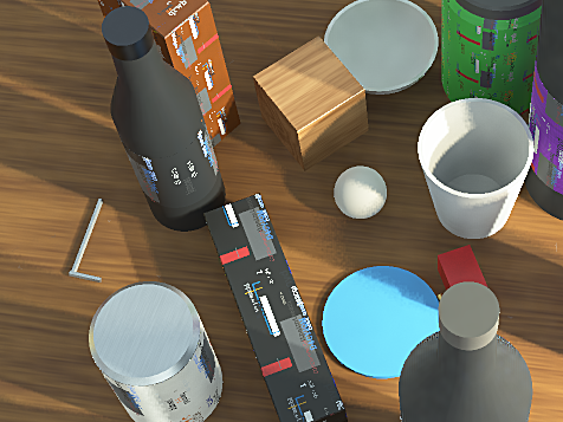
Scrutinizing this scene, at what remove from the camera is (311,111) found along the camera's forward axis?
1003 millimetres

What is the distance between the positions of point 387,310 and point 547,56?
0.235 metres

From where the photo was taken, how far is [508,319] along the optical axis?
0.976 m

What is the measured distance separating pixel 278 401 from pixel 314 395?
0.025 m

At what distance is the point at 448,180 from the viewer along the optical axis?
1.025 meters

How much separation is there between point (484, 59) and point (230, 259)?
9.24 inches

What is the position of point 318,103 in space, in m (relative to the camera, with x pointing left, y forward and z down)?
(-0.028, 1.006, -0.080)

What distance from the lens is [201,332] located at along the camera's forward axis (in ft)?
2.915

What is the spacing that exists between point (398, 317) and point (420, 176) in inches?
4.73

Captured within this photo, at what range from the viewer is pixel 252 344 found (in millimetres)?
950

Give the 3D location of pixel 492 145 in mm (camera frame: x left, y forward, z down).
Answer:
(-156, 994, -48)

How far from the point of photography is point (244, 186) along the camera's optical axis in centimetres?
105.0

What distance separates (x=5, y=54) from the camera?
113.1 centimetres

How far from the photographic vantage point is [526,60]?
0.979 meters

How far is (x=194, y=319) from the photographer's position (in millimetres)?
884

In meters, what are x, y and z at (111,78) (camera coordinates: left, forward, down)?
(0.139, 1.109, -0.108)
